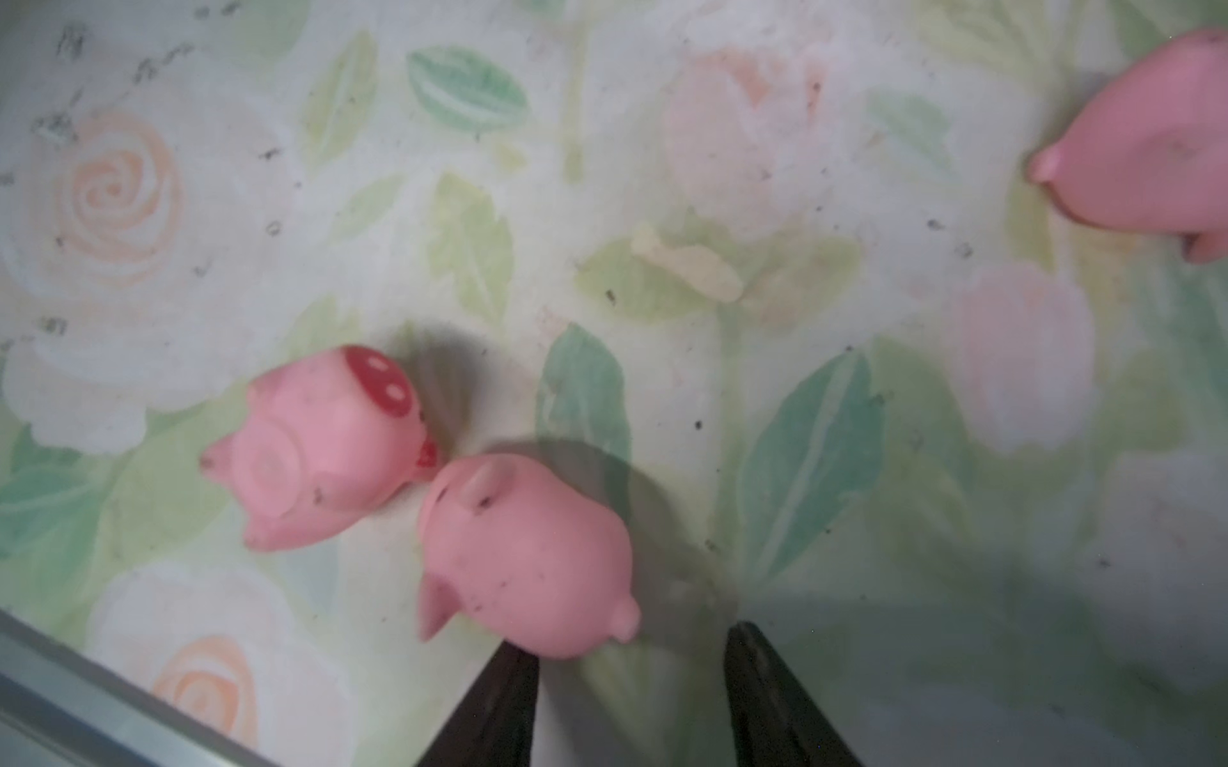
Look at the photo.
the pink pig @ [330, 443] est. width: 39 millimetres
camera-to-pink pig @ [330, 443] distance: 79 millimetres
